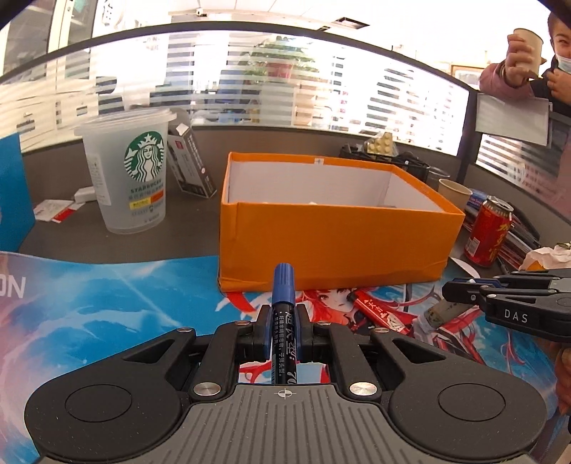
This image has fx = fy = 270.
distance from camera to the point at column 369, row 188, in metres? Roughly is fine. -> 0.46 m
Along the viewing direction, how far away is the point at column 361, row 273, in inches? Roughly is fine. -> 11 in
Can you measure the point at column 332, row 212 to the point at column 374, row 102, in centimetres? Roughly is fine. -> 43 cm
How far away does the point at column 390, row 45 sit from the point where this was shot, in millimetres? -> 4097 mm
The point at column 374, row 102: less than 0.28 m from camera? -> nope
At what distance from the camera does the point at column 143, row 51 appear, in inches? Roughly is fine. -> 14 in
